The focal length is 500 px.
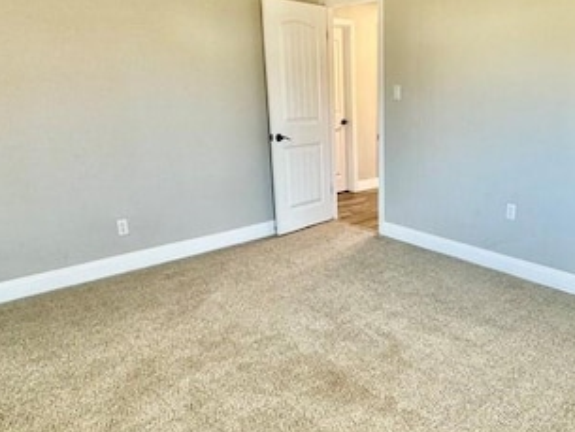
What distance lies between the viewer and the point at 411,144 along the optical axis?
4152mm

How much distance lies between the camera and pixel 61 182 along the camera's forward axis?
3.75 m

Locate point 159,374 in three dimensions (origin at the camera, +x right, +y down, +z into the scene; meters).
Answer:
(-0.59, 0.78, 2.61)

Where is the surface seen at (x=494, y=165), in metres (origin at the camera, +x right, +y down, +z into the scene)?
(1.55, -0.38, 3.52)

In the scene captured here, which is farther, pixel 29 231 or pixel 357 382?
pixel 29 231

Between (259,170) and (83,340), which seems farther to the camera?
(259,170)

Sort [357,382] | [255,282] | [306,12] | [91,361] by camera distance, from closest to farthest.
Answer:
[357,382] → [91,361] → [255,282] → [306,12]

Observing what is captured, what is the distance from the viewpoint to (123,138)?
3.94 m

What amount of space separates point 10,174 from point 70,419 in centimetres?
184

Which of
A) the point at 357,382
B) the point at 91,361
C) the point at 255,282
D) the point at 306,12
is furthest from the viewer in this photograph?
the point at 306,12

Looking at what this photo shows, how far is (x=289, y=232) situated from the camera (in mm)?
4739

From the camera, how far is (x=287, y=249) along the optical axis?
4306mm

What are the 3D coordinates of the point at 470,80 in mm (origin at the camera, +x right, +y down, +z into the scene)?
(1370, -1003, 3574)

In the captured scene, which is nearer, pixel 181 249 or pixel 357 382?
pixel 357 382

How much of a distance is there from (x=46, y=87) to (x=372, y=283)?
8.05ft

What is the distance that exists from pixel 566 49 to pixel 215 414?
288 cm

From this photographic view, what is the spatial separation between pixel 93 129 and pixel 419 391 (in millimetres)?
2830

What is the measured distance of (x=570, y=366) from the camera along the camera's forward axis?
2.27 m

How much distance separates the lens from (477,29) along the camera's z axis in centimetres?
345

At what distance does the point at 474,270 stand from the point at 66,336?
2.68 m

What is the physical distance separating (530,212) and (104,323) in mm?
2844

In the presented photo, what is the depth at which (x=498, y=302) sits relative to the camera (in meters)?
3.05

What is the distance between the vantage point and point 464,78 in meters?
3.61
